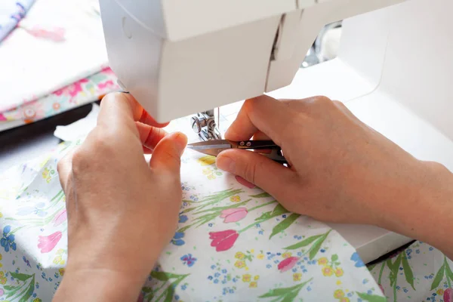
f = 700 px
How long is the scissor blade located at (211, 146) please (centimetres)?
3.7
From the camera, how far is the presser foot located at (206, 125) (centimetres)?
59.4
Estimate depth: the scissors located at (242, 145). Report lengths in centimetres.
57.9
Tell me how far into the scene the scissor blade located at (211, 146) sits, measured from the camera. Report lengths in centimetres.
58.4
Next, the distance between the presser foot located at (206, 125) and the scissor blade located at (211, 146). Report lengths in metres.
0.021
